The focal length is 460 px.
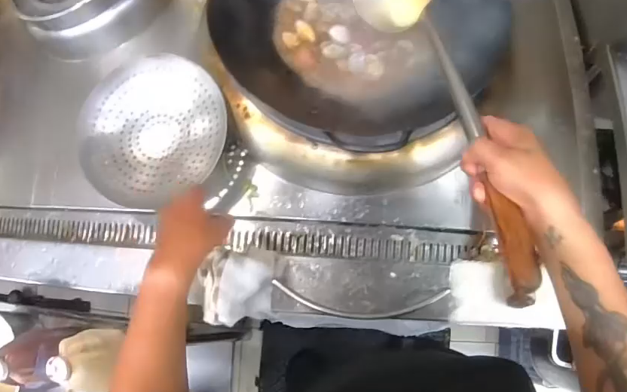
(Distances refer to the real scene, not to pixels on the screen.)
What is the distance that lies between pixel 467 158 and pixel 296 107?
31.9 centimetres

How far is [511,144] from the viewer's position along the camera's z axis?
38.3 centimetres

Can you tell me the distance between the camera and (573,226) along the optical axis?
342 millimetres

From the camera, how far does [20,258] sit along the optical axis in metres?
0.704

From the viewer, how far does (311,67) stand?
68.5 cm

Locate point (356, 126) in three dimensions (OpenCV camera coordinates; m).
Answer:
(0.061, -0.100, 0.658)

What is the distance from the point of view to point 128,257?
2.342 ft

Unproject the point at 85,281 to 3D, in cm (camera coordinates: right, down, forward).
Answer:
(-37.9, 13.5, 69.4)

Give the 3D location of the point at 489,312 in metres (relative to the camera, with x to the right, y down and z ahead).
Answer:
(0.269, 0.172, 0.652)

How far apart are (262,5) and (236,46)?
0.091 meters

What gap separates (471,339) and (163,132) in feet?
3.692

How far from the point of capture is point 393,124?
2.159ft

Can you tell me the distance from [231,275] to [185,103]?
0.319 m

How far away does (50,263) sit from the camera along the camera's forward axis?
69.7cm

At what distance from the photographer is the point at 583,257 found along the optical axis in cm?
33.8

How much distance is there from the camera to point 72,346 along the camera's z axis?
521mm

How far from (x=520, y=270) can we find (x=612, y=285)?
0.090m

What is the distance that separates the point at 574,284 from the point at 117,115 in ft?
2.383
